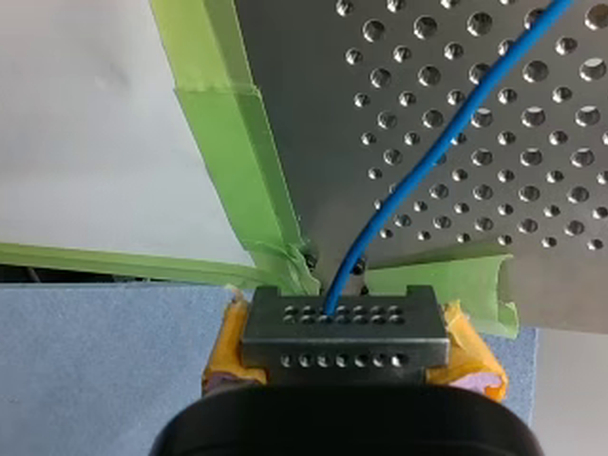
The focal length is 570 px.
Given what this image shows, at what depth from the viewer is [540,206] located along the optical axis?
0.261 m

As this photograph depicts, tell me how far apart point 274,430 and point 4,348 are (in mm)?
479

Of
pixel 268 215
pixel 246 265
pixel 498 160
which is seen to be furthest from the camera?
pixel 246 265

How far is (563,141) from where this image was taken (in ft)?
0.775

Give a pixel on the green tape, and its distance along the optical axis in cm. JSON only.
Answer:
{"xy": [232, 143], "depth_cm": 29.4}

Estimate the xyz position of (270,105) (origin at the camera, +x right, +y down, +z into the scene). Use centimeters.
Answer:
(-1.5, -5.7, 26.9)

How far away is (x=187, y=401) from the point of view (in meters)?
0.476

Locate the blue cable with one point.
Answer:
(441,143)

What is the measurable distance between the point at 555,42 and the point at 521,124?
1.45 inches

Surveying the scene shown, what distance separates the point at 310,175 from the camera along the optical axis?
11.52 inches

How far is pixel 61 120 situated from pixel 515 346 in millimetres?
309

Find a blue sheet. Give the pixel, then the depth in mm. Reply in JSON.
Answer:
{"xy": [71, 371], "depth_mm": 484}

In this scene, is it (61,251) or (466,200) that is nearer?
(466,200)

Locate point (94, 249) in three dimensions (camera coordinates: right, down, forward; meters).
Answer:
(-0.149, 0.016, 0.417)

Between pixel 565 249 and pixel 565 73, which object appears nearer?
pixel 565 73

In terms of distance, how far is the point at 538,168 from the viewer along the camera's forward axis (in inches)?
9.73

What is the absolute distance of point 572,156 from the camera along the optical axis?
239mm

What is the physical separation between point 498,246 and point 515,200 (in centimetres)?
3.2

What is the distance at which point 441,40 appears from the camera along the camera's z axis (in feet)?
0.727

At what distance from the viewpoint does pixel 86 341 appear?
0.462 meters
